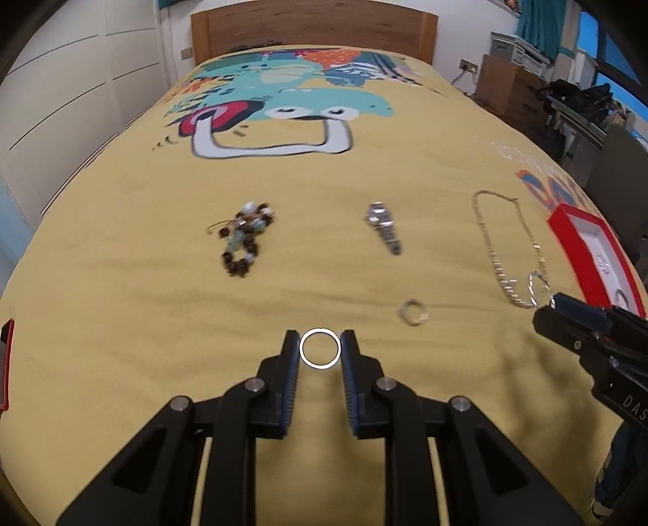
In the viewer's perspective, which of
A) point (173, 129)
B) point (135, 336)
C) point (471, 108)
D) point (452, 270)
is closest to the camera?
point (135, 336)

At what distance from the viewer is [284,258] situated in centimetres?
19.3

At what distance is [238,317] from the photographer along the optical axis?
0.539 ft

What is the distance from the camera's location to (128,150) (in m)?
0.371

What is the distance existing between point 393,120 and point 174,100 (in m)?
0.719

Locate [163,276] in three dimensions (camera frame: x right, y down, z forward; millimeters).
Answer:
(-135, 3, 182)

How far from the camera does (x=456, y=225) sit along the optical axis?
21.5cm

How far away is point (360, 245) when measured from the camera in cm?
20.0

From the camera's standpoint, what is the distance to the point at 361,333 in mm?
160

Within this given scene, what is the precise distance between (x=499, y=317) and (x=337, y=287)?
0.450ft

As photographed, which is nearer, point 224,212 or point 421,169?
point 224,212

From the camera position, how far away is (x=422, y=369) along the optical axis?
0.475ft

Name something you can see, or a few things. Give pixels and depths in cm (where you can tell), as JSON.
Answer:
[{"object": "yellow bedspread", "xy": [162, 324], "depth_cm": 15.8}, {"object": "bunched metal watch", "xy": [383, 227], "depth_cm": 21.0}, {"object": "small silver ring", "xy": [413, 312]}]

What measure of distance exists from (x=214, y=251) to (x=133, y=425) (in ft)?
0.515

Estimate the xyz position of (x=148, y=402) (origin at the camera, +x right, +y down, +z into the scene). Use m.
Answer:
(-0.120, 0.091, 0.124)

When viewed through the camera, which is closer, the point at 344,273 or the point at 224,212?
the point at 344,273

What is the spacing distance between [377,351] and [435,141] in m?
0.351

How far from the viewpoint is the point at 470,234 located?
209 millimetres
